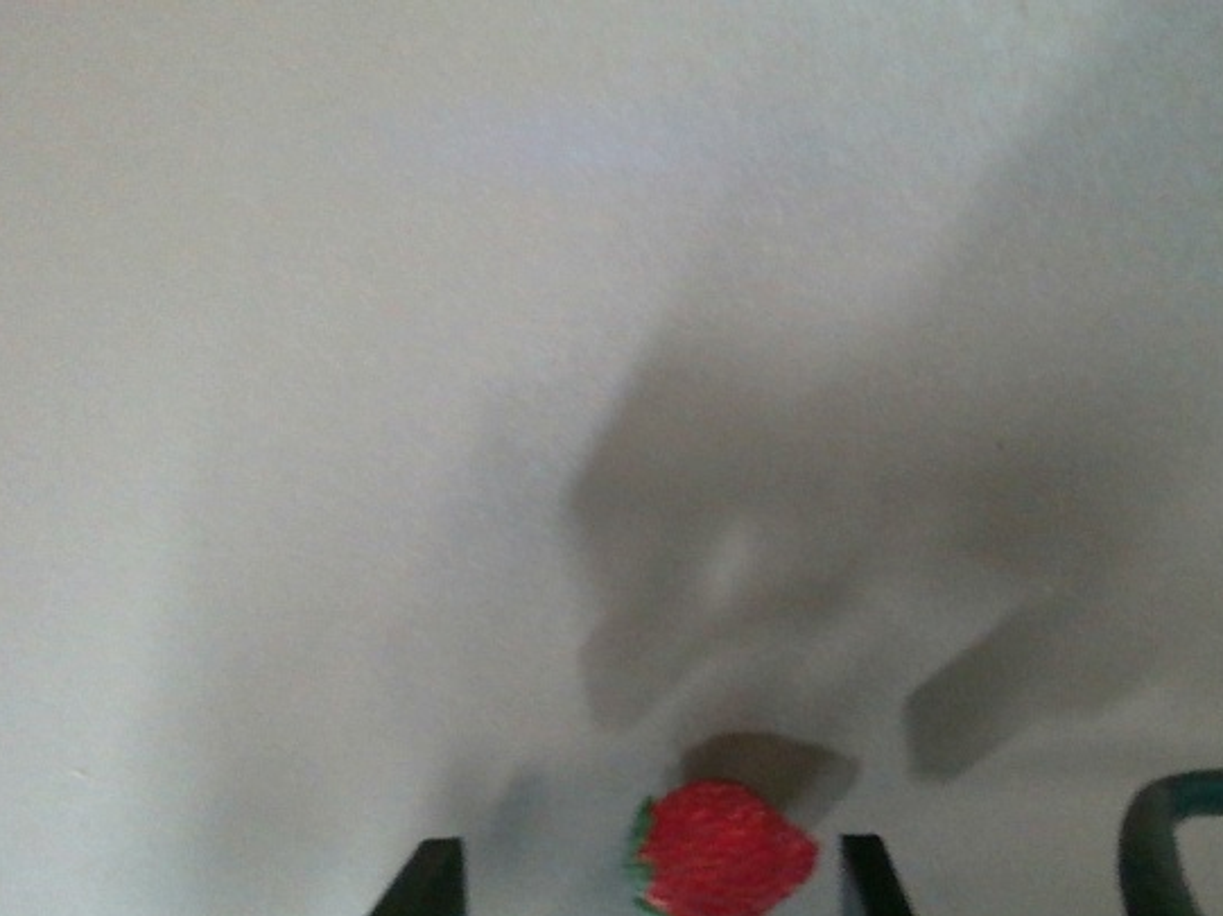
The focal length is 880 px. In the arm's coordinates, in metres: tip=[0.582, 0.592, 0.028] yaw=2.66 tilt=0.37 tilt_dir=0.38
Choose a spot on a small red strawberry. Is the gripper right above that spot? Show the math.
Small red strawberry: pixel (715, 858)
Going straight down, the gripper lands at: (666, 829)
Error right in the picture ≈ 0.010 m
Error up in the picture ≈ -0.002 m
Picture right, in the arm's axes = (cos(yaw), sin(yaw)) = (cos(2.66), sin(2.66)) = (-0.886, 0.463)
Picture up, in the arm's axes = (-sin(yaw), cos(yaw)) = (-0.463, -0.886)
Move = error right · picture right + error up · picture up = 0.010 · (-0.886, 0.463) + (-0.002) · (-0.463, -0.886) = (-0.008, 0.006) m
Goal = tip + move = (0.582, 0.592) + (-0.008, 0.006) = (0.574, 0.598) m
Length of the move = √((-0.008)² + 0.006²) = 0.010 m
Lined up (within 0.02 m)? 0.010 < 0.02, so yes
